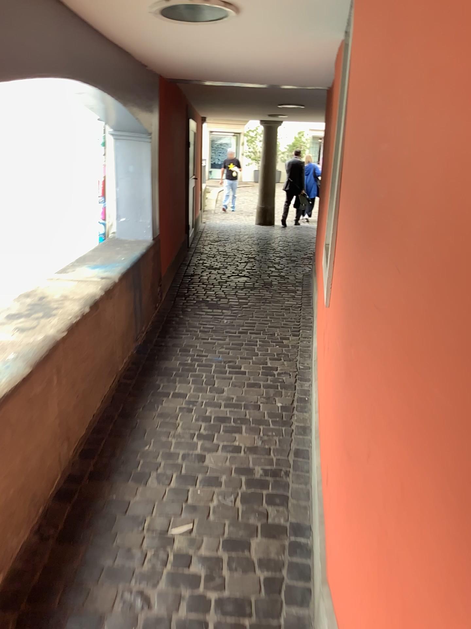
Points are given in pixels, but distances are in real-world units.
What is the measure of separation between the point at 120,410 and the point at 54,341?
2.68 ft

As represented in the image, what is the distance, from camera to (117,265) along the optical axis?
136 inches

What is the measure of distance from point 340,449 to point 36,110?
13.5 ft

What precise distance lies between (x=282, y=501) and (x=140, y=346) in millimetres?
1958

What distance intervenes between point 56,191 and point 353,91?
3787 mm

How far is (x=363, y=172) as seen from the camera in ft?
4.11

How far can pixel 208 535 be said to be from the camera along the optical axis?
6.27 ft

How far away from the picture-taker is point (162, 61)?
346 cm

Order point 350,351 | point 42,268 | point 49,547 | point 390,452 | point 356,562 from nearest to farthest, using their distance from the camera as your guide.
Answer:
point 390,452
point 356,562
point 350,351
point 49,547
point 42,268

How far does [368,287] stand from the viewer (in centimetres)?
113

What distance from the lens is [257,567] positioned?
69.6 inches

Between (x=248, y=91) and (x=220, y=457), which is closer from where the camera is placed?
(x=220, y=457)

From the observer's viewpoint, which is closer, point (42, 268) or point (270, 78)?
point (270, 78)

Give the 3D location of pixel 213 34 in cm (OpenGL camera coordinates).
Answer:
(-11, 139, -266)

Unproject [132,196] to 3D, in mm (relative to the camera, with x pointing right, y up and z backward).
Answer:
(-850, 924, -4352)

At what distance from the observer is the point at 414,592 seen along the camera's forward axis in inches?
31.6

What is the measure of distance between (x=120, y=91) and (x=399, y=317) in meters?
2.81

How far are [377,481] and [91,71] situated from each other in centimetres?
240

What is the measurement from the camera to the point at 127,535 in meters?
1.90

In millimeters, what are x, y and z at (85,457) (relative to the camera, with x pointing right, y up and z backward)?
(-674, -676, -2367)

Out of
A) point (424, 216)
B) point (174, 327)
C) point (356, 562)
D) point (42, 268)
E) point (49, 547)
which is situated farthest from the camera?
point (42, 268)

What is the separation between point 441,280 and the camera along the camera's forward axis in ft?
2.34

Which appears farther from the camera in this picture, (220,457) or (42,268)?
(42,268)
